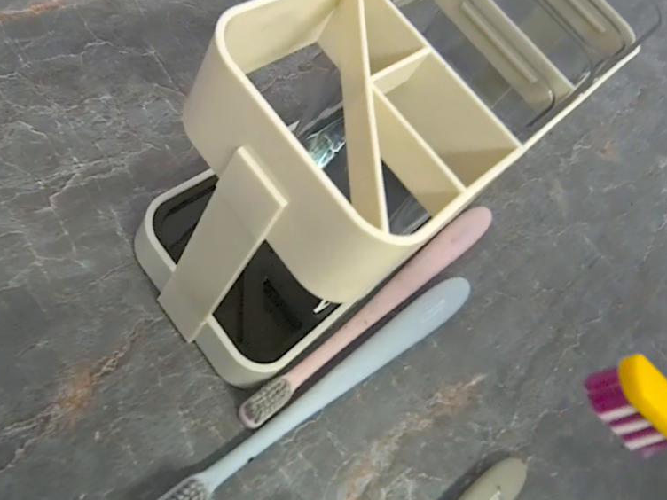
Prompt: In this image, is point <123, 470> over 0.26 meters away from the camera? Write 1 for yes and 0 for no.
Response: 0

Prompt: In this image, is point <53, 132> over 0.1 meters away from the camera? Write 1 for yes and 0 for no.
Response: 1

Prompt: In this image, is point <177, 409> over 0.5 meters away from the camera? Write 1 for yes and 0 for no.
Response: 0

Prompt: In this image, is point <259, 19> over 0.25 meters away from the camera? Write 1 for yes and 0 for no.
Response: 0

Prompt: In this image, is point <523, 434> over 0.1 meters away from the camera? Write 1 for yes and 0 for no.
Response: 1

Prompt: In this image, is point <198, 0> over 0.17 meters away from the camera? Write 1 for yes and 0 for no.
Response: 1

